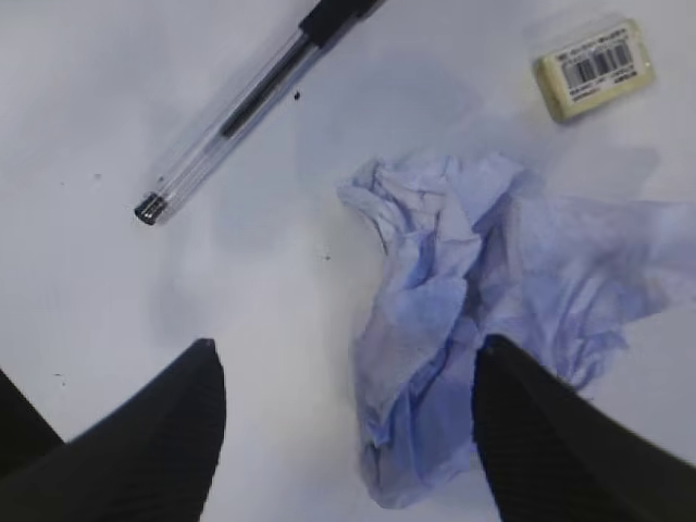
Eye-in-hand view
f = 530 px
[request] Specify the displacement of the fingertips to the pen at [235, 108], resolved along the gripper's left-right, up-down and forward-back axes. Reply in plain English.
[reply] To get to the pen at [235, 108]: 36 mm to the left, 38 mm up and 90 mm forward.
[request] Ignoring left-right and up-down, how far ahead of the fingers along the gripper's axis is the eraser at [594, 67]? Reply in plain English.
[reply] Around 81 mm forward.
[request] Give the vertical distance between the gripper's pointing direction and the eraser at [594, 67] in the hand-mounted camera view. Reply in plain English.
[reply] About 52 mm up.
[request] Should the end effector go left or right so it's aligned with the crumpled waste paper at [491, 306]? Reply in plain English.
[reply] Right, no doubt.
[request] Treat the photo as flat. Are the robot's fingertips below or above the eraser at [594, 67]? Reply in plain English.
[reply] The robot's fingertips appear below the eraser at [594, 67] in the photo.
